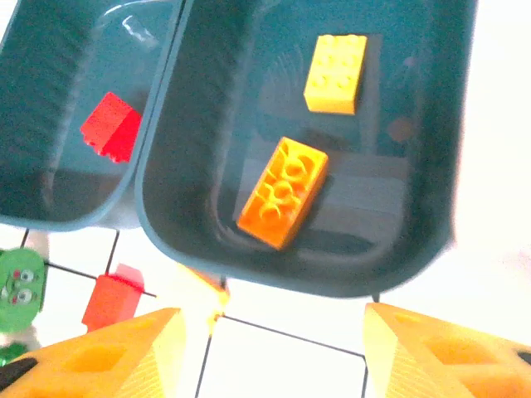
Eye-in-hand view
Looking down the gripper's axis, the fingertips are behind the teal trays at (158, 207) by 10.0 centimetres.
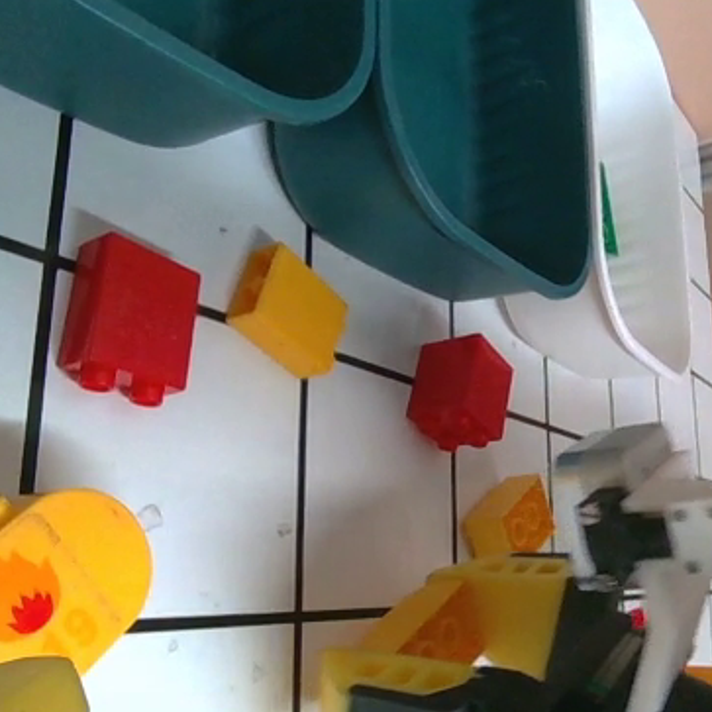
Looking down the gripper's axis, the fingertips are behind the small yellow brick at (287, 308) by 18.7 centimetres.
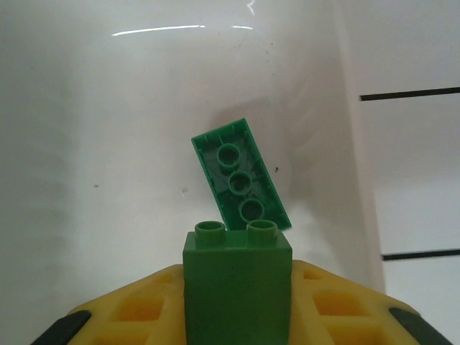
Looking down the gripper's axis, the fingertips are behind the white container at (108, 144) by 9.8 centimetres.
